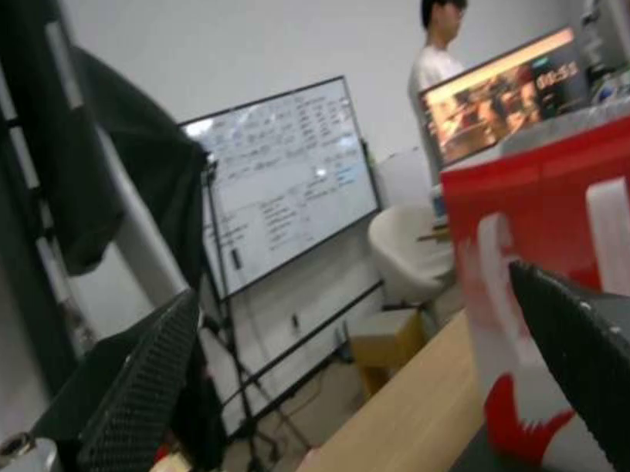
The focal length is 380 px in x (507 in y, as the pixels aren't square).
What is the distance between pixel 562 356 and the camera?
9.6cm

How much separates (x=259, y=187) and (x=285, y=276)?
60.6 cm

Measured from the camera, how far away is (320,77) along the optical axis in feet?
10.74

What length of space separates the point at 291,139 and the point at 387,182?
1005 millimetres

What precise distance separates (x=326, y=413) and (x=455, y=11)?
1.96 meters

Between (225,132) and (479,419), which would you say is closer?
(479,419)

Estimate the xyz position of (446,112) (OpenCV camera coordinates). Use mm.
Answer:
(543, -383, 1563)

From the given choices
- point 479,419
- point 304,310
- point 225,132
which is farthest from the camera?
point 304,310

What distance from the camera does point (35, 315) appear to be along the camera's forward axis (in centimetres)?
57.9

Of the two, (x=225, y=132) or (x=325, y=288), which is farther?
(x=325, y=288)

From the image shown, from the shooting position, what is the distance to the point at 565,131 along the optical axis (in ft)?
1.76

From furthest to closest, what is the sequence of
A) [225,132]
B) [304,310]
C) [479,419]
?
[304,310], [225,132], [479,419]

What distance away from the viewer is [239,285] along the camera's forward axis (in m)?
2.51

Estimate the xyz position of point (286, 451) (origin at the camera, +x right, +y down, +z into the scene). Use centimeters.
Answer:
(-17.0, 97.3, 223.1)

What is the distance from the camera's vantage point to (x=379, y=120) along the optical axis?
3.56 m

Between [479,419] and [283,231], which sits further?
[283,231]

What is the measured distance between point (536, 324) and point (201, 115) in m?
2.83

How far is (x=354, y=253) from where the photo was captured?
342.1 cm

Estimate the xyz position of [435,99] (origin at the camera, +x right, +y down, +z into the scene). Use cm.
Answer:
(49.6, -42.0, 155.9)

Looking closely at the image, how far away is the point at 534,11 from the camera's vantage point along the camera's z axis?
4980mm

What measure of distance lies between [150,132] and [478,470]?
1064 millimetres

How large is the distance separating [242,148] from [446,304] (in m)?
1.59

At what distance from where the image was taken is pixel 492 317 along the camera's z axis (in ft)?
1.48
